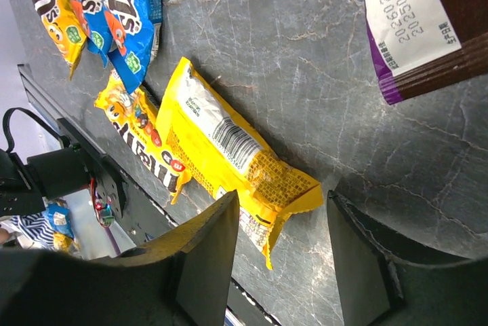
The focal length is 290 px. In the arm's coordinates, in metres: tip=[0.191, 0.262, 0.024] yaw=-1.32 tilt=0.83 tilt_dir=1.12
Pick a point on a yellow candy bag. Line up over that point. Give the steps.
Yellow candy bag: pixel (218, 144)
Spot straight below the gripper: (282, 196)
Gap right in the image ≈ -0.042 m
Gap up in the image ≈ 0.020 m
Image right, in the arm's axes = (cos(yaw), sin(yaw)) = (cos(-1.32), sin(-1.32)) = (0.248, -0.969)
Image up, in the arm's axes = (-sin(yaw), cos(yaw)) = (0.969, 0.248)
Move = gap right × image right + gap up × image up = -0.042 × (0.248, -0.969) + 0.020 × (0.969, 0.248) = (0.009, 0.046) m
Target = tip + move = (0.191, 0.262) + (0.009, 0.046) = (0.200, 0.308) m
Distance to move = √(0.009² + 0.046²) = 0.047 m
Lined up already (within 0.02 m)? 0.047 ≥ 0.02, so no
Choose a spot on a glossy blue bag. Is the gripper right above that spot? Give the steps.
Glossy blue bag: pixel (132, 15)
Spot straight below the gripper: (282, 196)
Gap right in the image ≈ -0.131 m
Gap up in the image ≈ 0.090 m
Image right, in the arm's axes = (cos(yaw), sin(yaw)) = (cos(-1.32), sin(-1.32)) = (0.248, -0.969)
Image up, in the arm's axes = (-sin(yaw), cos(yaw)) = (0.969, 0.248)
Move = gap right × image right + gap up × image up = -0.131 × (0.248, -0.969) + 0.090 × (0.969, 0.248) = (0.055, 0.149) m
Target = tip + move = (0.191, 0.262) + (0.055, 0.149) = (0.246, 0.411) m
Distance to move = √(0.055² + 0.149²) = 0.159 m
Lined up (within 0.02 m)? 0.159 ≥ 0.02, so no
